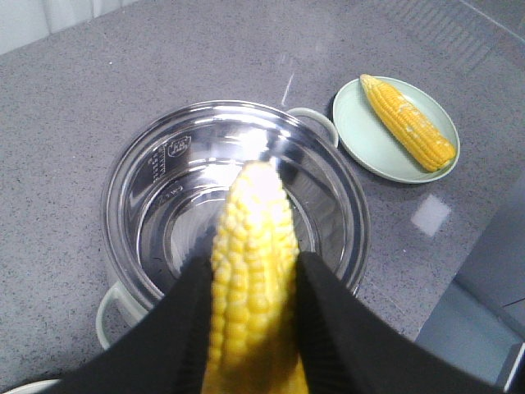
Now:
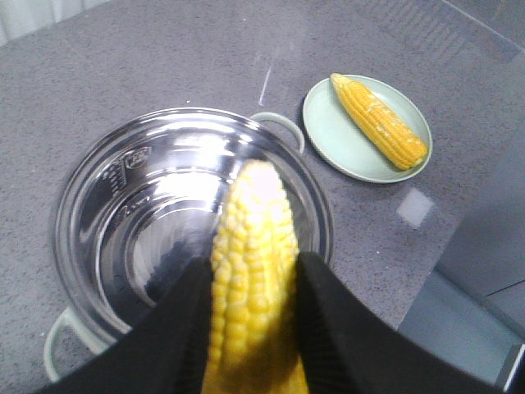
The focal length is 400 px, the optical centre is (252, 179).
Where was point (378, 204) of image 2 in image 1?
[405, 204]
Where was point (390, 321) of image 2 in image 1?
[415, 318]
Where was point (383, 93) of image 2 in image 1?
[412, 96]
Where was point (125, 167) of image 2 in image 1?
[166, 155]
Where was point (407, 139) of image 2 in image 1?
[436, 140]
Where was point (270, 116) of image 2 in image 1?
[305, 112]
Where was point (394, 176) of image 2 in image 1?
[422, 177]
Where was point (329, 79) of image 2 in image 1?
[358, 79]
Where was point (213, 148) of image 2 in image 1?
[250, 141]
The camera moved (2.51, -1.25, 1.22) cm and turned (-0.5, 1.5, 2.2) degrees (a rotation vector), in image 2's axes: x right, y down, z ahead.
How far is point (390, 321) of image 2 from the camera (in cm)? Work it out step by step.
In image 1: (415, 318)
Lens distortion: small
Corrected for the turn = (415, 318) rotated by (0.5, -1.5, -2.2) degrees = (408, 307)
Shift in x = 408 - 390 = 18 px
Pixels from centre = 408 - 252 = 156 px
Depth = (focal length × move right - pixels from centre × move ahead) / shift = (400 × 2.51 - 156 × 1.22) / 18 = (1004 - 190.32) / 18 = 813.68 / 18 = 45.2 cm
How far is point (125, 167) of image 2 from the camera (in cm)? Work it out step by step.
In image 1: (166, 155)
Lens distortion: small
Corrected for the turn = (166, 155) rotated by (0.5, -1.5, -2.2) degrees = (154, 155)
Shift in x = 154 - 125 = 29 px
Pixels from centre = 154 - 252 = -98 px
Depth = (focal length × move right - pixels from centre × move ahead) / shift = (400 × 2.51 - (-98) × 1.22) / 29 = (1004 - (-119.56)) / 29 = 1123.56 / 29 = 38.7 cm
